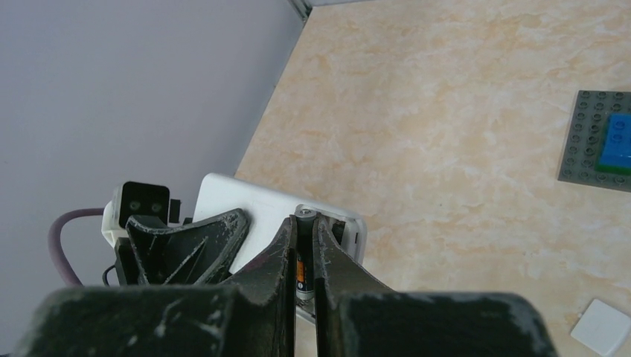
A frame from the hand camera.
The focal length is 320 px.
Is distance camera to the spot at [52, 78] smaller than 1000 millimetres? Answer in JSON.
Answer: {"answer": true}
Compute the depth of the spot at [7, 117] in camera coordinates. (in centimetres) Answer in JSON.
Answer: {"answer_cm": 42.1}
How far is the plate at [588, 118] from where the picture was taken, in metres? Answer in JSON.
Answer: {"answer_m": 0.402}
